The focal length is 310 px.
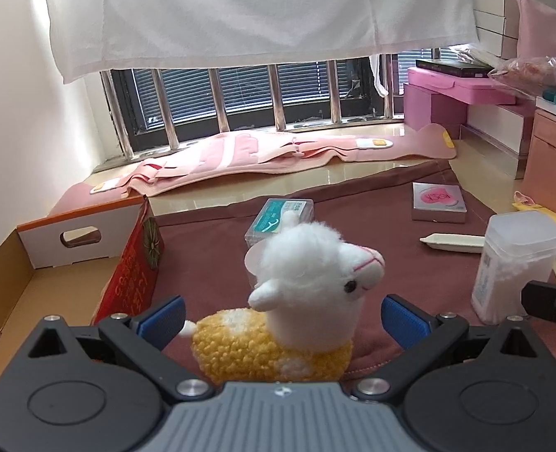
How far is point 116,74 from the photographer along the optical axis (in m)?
0.664

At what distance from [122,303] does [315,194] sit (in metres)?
0.267

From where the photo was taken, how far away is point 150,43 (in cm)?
51.2

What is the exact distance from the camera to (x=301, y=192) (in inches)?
15.94

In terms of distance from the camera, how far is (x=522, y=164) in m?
0.378

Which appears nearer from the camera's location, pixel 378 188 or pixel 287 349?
pixel 287 349

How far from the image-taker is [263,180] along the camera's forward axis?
491 mm

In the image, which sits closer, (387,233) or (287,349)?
(287,349)

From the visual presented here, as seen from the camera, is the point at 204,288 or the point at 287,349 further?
the point at 204,288

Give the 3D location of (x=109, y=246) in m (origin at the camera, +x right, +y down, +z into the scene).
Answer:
(-0.207, 0.025, 0.341)

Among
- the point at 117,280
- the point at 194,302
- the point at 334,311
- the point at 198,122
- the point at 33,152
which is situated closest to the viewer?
the point at 334,311

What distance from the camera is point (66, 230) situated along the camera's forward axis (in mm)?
326

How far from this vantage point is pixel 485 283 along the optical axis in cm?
19.7

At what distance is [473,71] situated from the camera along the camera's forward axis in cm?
43.3

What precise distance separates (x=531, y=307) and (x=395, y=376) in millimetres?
122

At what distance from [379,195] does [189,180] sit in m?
0.306

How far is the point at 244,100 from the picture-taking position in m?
0.753

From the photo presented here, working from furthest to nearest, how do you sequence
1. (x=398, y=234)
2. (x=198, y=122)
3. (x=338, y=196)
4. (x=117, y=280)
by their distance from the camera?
(x=198, y=122)
(x=338, y=196)
(x=398, y=234)
(x=117, y=280)

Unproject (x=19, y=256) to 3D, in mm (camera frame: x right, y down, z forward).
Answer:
(-356, 43, 314)

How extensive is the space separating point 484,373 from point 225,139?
0.658m

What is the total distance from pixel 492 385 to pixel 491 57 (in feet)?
2.194

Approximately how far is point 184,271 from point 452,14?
2.319ft

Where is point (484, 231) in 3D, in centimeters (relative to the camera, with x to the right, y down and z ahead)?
(23.5, 0.7, 29.7)
